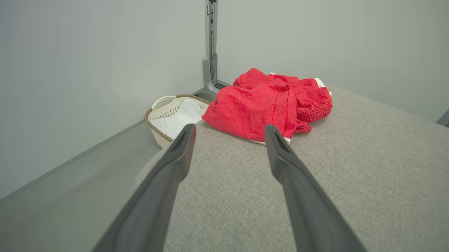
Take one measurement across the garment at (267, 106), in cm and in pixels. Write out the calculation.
True size ≈ 19.1 cm
Endpoints: (215, 98), (326, 116)
Apparent size = √((326 − 215)² + (116 − 98)²) = 112 px
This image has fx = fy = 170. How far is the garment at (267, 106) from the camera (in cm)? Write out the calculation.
Depth = focal length × true size / apparent size = 170 × 19.1 / 112 = 29.0 cm
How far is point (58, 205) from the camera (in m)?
0.436
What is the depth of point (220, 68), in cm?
96.4
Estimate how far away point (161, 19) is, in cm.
59.0
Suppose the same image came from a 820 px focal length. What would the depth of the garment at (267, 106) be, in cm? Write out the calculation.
Depth = focal length × true size / apparent size = 820 × 19.1 / 112 = 139.8 cm
